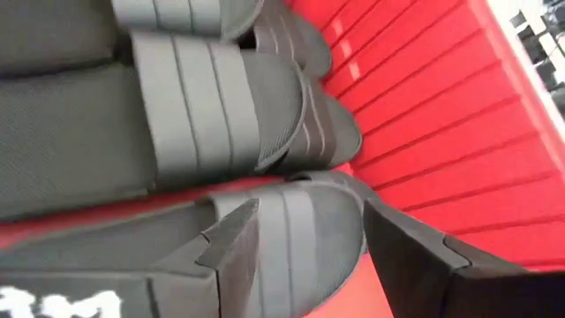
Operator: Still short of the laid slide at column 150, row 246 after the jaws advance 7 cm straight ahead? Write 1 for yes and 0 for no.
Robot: 0
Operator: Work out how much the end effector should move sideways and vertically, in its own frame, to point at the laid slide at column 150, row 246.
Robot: 0.09 m to the left / 0.06 m down
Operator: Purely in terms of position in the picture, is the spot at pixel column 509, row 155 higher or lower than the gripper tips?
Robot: higher
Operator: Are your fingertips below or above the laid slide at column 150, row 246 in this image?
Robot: above
